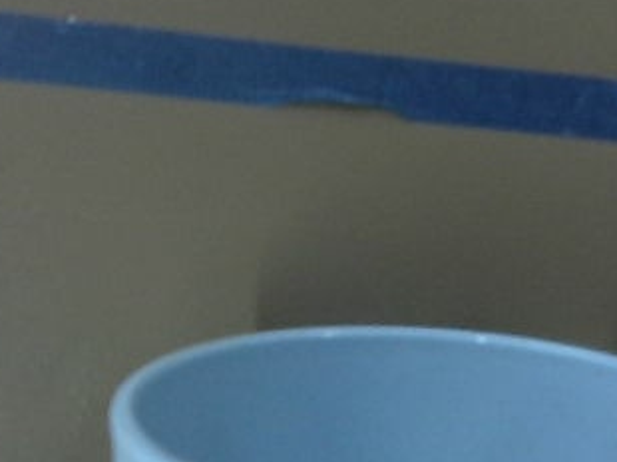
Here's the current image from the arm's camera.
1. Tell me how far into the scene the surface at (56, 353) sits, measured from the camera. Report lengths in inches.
6 in.
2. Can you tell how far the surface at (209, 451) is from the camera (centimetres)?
14 cm.
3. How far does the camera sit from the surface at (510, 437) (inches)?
6 in.
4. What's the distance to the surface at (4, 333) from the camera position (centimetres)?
15 cm.
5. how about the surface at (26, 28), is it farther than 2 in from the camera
Yes.
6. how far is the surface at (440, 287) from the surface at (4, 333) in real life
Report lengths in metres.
0.07 m.
